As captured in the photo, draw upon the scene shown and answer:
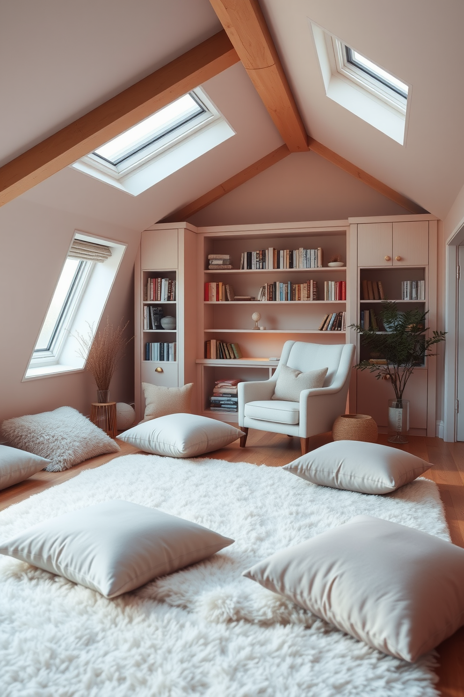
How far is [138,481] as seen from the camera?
3398mm

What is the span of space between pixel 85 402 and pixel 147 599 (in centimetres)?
355

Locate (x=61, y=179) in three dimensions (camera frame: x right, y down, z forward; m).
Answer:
(-1.23, -1.22, 3.90)

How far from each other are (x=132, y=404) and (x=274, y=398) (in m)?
1.87

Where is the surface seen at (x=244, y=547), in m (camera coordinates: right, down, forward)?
(0.06, 0.86, 2.34)

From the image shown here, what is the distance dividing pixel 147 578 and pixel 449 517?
5.75 ft

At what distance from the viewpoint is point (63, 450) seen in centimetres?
396

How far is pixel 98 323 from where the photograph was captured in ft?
17.3

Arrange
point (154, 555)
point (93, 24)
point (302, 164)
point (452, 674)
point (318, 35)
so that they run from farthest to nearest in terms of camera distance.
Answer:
point (302, 164) → point (318, 35) → point (93, 24) → point (154, 555) → point (452, 674)

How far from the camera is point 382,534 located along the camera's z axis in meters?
1.92

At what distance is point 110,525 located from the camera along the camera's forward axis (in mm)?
2078

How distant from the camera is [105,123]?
131 inches

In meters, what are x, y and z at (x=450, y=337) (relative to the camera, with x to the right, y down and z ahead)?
(1.96, -0.10, 4.84)

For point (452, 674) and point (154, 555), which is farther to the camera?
point (154, 555)

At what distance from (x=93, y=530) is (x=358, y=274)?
389 cm

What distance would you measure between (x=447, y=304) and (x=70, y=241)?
331cm

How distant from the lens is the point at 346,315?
17.4ft

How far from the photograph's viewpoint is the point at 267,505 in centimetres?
294

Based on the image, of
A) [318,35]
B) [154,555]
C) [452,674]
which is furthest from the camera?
[318,35]

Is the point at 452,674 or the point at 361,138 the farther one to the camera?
the point at 361,138

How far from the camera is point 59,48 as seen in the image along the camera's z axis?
2719 mm

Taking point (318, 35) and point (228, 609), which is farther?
point (318, 35)

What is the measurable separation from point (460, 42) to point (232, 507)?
237 centimetres
